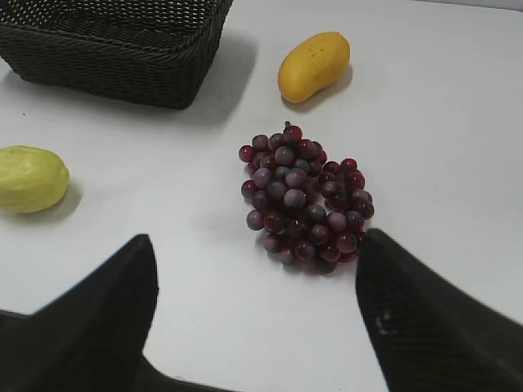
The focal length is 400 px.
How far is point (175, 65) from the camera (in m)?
0.421
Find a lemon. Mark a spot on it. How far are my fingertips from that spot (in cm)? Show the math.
Where the fingertips would meet: pixel (259, 265), depth ≈ 12.1 cm
Lemon: pixel (31, 179), depth ≈ 38.7 cm
Forward = object depth − fingertip depth = 38.7 − 12.1 = 26.6 cm
Right of the fingertips ≈ -22.1 cm
Down from the fingertips ≈ -2.7 cm
Straight-line distance = √(forward² + right² + down²) = √(26.6² + (-22.1)² + (-2.7)²) = 34.7 cm
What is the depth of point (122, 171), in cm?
44.8
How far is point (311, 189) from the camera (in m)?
0.367
